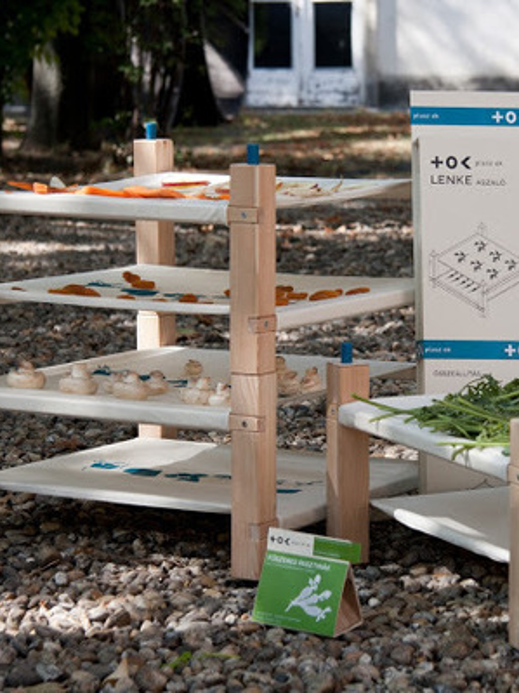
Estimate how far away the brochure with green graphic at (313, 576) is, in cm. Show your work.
Edge pixels: (254, 595), (361, 616)
True span ≈ 22.8 cm
Span in pixels = √((361 − 254)² + (616 − 595)²) = 109 px
Focal length ≈ 1640 px
Distance from the camera = focal length × true span ÷ span in pixels = 1640 × 22.8 ÷ 109 = 343.0 cm
